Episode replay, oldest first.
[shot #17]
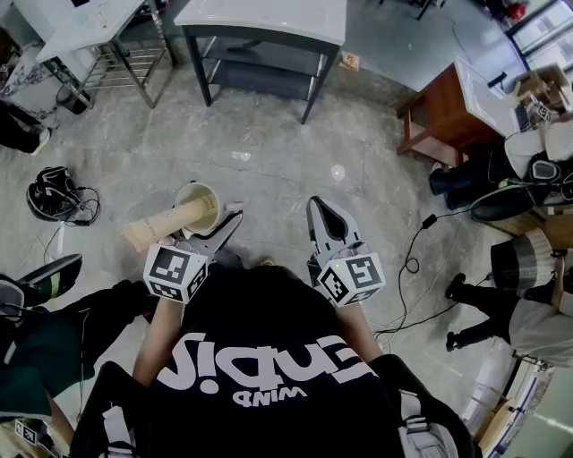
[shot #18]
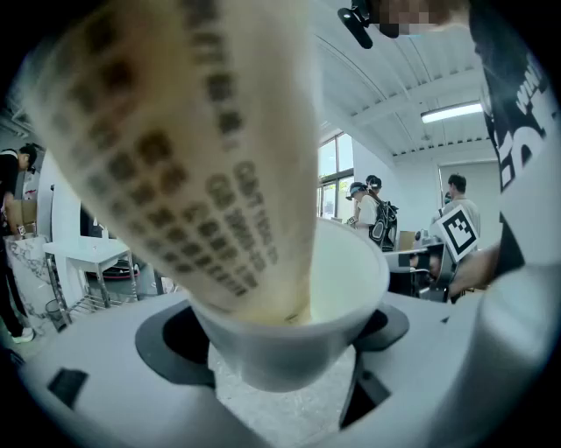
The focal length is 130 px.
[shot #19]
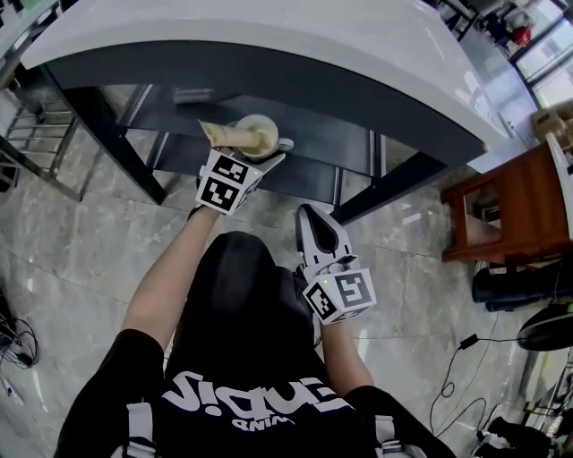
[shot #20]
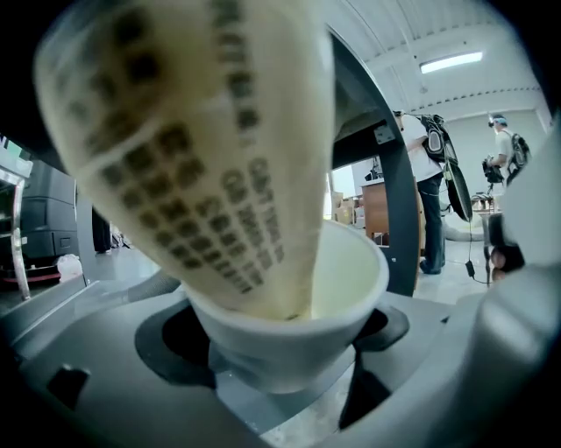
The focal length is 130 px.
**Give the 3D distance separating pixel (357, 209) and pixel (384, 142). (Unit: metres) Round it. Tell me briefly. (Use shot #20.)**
roughly 3.3 metres

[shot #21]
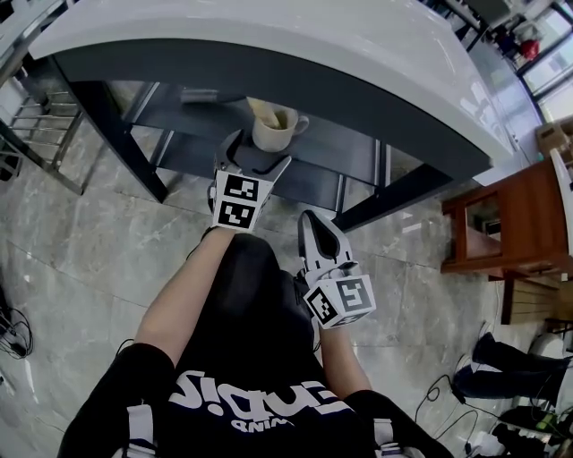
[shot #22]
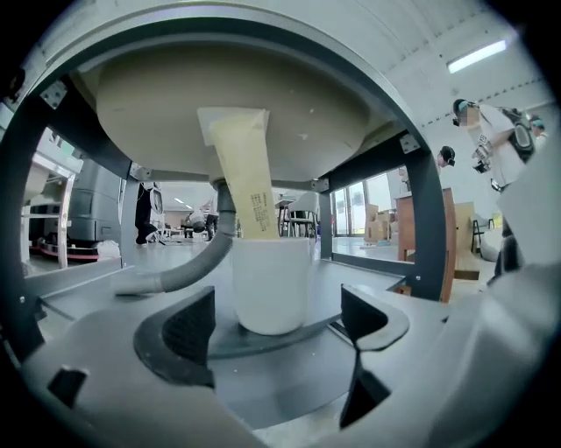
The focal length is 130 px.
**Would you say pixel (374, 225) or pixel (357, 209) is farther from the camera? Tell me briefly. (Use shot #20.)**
Probably pixel (357, 209).

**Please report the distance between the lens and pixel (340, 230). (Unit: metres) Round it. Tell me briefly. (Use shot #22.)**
Roughly 4.9 metres from the viewpoint.

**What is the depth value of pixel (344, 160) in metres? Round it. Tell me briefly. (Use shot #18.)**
Roughly 4.4 metres.

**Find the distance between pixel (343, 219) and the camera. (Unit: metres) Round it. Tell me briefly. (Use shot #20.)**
3.2 metres.

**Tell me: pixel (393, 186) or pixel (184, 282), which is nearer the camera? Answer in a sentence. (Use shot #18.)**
Pixel (184, 282) is closer.

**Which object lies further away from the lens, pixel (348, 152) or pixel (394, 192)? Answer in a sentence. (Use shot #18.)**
That would be pixel (348, 152).

